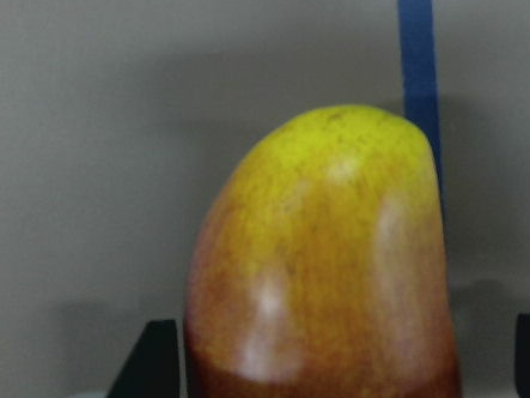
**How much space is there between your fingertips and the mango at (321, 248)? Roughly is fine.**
The separation between the fingertips and the mango at (321, 248) measures 0.06m.

